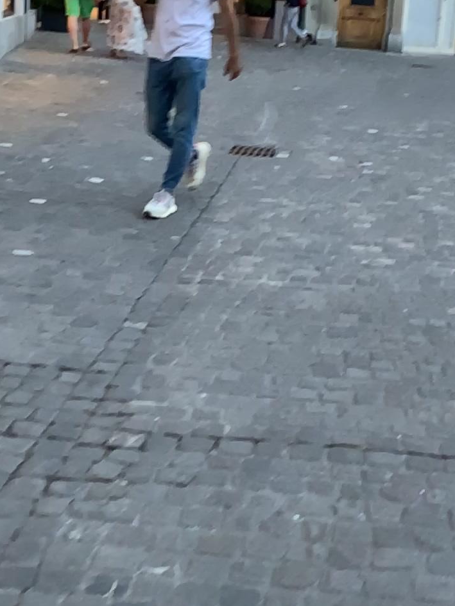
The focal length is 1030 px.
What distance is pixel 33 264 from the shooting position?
4.54 metres

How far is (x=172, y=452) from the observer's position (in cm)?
293

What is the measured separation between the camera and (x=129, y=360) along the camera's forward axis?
358 centimetres

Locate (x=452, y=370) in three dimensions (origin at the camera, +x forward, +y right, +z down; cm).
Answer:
(359, 78, 23)

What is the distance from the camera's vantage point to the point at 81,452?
9.56 feet

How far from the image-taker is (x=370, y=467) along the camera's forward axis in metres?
2.87

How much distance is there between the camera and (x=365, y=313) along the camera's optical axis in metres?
4.16

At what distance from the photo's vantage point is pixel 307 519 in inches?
102

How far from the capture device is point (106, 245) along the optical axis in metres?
4.91

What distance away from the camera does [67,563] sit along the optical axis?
239 centimetres
